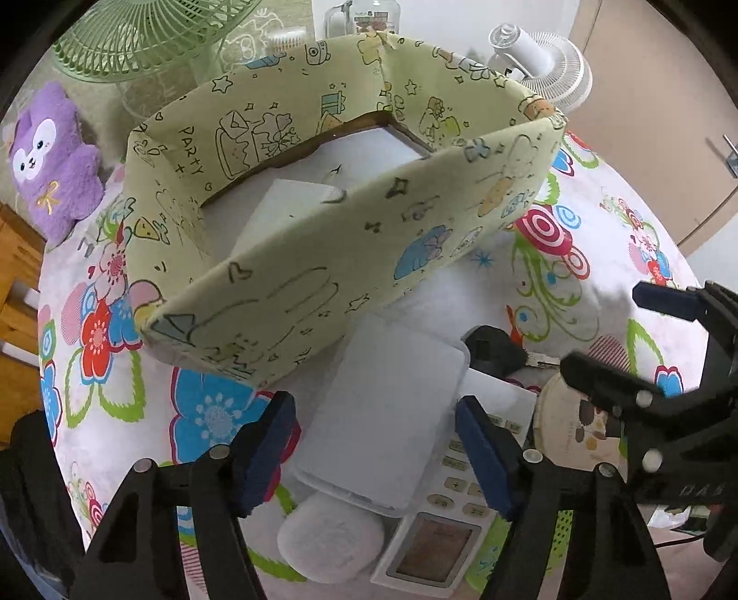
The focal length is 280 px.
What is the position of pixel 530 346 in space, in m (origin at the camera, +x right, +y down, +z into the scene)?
(0.097, 0.015, 0.153)

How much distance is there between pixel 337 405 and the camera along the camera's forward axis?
114 mm

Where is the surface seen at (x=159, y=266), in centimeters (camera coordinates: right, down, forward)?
(-6.7, -1.8, 7.0)

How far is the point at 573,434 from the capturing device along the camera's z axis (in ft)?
0.398

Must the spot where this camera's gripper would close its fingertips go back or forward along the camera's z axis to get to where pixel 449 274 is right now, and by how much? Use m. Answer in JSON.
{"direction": "forward", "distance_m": 0.037}

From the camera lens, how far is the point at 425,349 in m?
0.124

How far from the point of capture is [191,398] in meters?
0.140

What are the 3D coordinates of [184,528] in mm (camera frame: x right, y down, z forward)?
(-117, 129, 111)

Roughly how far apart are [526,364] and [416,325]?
7.1 cm

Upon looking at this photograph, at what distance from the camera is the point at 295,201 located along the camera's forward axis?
139 mm

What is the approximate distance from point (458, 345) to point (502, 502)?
0.078 m

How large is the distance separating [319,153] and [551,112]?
0.170m

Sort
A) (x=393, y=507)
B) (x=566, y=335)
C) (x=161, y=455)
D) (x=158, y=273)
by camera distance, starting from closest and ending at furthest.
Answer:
(x=158, y=273) < (x=393, y=507) < (x=161, y=455) < (x=566, y=335)

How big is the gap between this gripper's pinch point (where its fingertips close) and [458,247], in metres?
0.088

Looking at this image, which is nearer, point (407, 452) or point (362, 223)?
point (362, 223)

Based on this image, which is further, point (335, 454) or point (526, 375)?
point (526, 375)

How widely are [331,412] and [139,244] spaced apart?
0.098 meters

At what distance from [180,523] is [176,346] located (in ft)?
0.473

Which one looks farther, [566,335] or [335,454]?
[566,335]

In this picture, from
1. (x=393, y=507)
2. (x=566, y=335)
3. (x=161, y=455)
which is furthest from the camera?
(x=566, y=335)

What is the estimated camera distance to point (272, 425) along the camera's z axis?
8.7cm

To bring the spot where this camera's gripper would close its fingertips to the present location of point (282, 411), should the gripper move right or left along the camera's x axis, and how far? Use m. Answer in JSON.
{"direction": "left", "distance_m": 0.033}

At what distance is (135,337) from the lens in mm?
152

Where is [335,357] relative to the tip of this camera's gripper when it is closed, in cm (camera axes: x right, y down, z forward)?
(-1.8, -1.8, 0.7)

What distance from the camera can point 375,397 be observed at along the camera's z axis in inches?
4.58

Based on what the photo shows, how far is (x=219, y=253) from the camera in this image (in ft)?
0.530

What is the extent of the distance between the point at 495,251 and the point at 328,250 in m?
0.141
